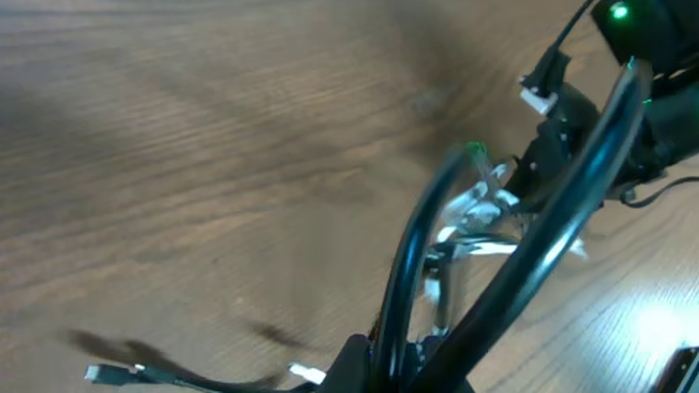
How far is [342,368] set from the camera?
0.078 meters

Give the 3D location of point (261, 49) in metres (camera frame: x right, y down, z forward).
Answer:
(-0.083, -0.141, 0.464)

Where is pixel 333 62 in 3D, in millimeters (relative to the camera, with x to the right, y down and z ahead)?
(-15, -139, 496)

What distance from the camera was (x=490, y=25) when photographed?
63.6 centimetres

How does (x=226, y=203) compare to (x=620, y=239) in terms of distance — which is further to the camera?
(x=620, y=239)

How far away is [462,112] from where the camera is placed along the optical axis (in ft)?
1.805

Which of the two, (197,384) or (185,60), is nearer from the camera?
(197,384)

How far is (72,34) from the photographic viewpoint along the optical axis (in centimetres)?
39.5

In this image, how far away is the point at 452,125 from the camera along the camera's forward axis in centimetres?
53.5

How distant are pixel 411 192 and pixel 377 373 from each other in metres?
0.404

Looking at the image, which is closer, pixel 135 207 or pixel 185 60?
pixel 135 207

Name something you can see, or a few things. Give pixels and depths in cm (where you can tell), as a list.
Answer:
- plug (110, 373): 32.3 cm
- white cable (308, 374)
- black cable (402, 267)

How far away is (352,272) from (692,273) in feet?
1.745

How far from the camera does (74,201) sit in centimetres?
35.2

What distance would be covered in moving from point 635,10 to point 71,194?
40.0 centimetres

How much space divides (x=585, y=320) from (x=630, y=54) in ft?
1.079

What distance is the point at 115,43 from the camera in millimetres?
407

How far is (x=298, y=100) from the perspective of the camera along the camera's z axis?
0.461 m
